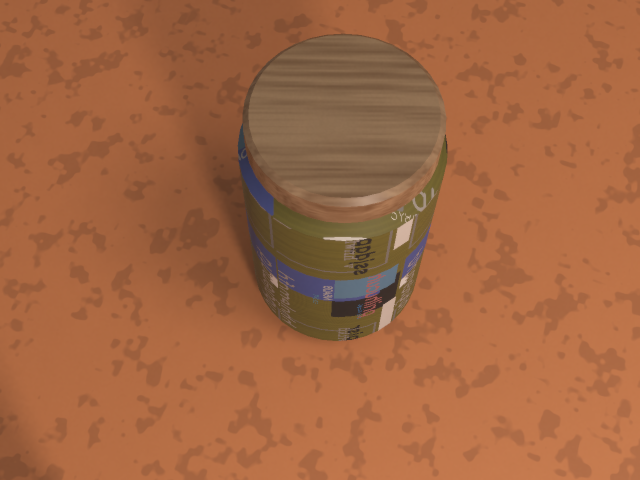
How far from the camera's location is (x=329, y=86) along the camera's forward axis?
11.49 inches

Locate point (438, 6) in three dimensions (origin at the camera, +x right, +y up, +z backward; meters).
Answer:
(0.060, 0.117, -0.461)

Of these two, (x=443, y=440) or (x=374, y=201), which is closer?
(x=374, y=201)

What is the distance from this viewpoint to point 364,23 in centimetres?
45.6

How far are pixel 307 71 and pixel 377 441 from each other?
156 mm

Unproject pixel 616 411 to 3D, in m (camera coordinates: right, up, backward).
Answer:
(0.121, -0.070, -0.374)

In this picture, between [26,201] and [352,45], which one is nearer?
[352,45]

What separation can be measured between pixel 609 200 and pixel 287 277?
0.550 feet

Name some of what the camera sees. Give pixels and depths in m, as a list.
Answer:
- jar (340, 181): 0.277 m

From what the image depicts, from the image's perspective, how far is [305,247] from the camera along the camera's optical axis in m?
0.301

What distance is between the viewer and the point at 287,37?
1.485 ft

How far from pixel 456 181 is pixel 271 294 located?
109mm

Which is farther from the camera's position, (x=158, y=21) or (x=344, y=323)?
(x=158, y=21)

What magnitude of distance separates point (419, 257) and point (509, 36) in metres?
0.162

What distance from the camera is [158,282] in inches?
15.62

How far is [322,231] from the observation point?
0.290 meters

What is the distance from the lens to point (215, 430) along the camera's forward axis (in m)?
0.370

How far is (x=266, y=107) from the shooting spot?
0.288m
